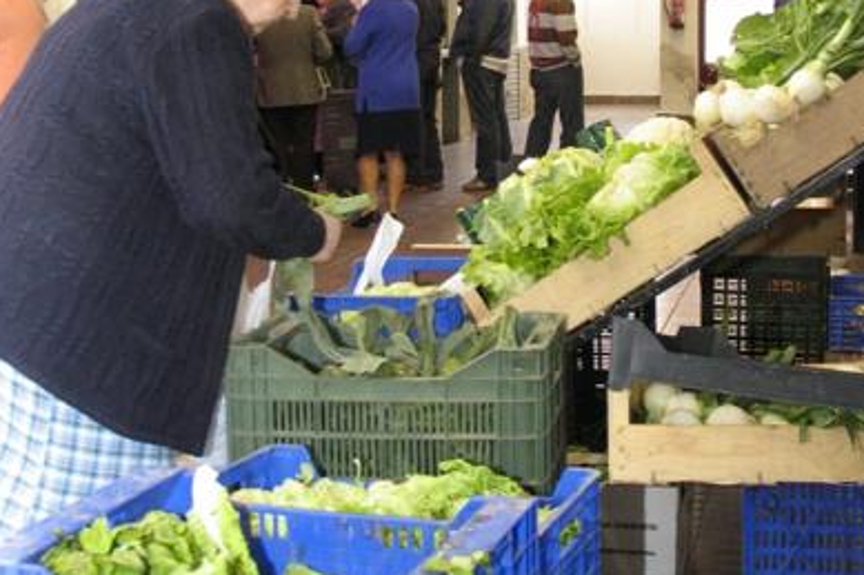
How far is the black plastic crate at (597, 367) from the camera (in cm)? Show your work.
Edge pixels: (649, 300), (584, 454)
Actual size ≈ 44.6 cm
Size in pixels = sqrt((649 - 584)^2 + (454 - 300)^2) = 167 px
Focal length ≈ 1470 px
Depth = focal length * actual size / size in pixels = 1470 * 44.6 / 167 = 392.6 cm
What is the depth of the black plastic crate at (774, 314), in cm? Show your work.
Edge pixels: (701, 308), (829, 308)
Actual size ≈ 33.7 cm
Size in pixels = 829 - 701 = 128 px
Depth = focal length * actual size / size in pixels = 1470 * 33.7 / 128 = 387.0 cm
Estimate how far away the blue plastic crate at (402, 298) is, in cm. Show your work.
Edge pixels: (313, 299), (462, 299)
Actual size ≈ 35.3 cm
Size in pixels = 462 - 313 = 149 px
Depth = focal length * actual size / size in pixels = 1470 * 35.3 / 149 = 348.3 cm
